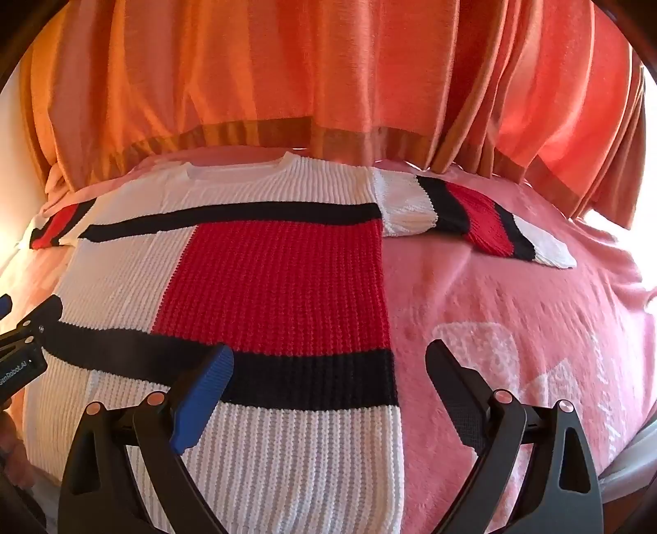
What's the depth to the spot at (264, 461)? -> 14.0 centimetres
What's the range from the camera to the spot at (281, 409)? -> 16.8 centimetres
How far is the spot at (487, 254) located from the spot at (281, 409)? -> 34.6 centimetres
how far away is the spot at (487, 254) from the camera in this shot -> 33.3 centimetres
